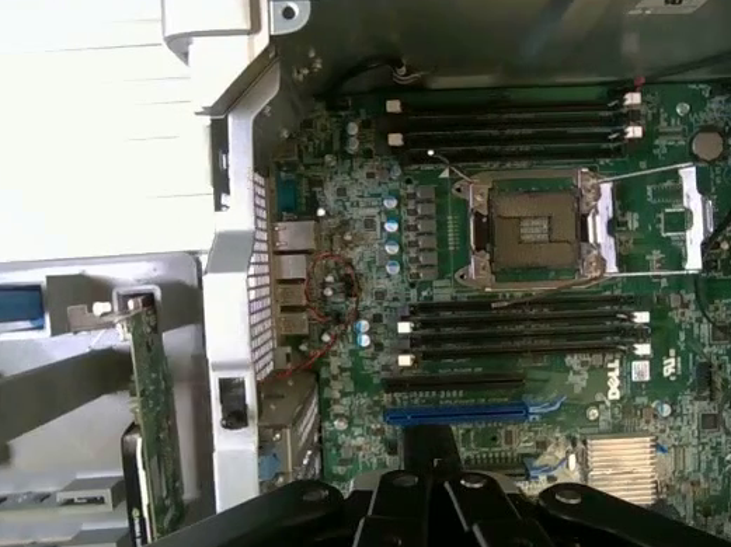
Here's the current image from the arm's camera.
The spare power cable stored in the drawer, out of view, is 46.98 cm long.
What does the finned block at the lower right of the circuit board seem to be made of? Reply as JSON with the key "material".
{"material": "metal"}
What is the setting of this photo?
It shows the inside of an opened computer case, seen from above.
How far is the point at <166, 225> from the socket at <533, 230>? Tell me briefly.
~0.244 meters
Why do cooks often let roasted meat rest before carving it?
Resting helps the meat hold on to its juices when it is cut.
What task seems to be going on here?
Assembling or servicing a desktop computer
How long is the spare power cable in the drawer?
46.98 cm
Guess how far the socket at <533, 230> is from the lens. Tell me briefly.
Around 0.353 meters.
